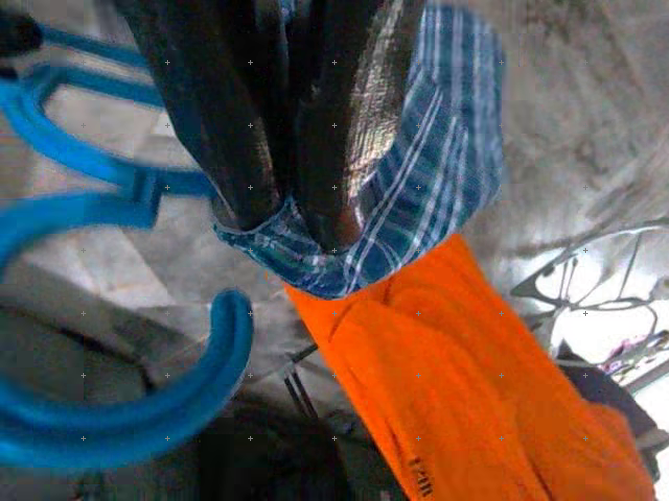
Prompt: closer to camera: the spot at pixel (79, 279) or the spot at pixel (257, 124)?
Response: spot at pixel (257, 124)

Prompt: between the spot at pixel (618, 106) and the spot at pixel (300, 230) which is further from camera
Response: spot at pixel (618, 106)

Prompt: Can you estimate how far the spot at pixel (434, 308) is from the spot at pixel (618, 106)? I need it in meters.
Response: 0.788

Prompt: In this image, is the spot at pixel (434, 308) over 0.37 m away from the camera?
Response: Yes.

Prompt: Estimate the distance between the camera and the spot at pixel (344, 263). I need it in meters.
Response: 0.115

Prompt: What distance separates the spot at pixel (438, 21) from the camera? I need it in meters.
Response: 0.152

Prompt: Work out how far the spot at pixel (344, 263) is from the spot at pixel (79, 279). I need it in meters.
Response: 0.989

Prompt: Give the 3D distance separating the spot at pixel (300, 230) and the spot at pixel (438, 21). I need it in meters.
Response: 0.112

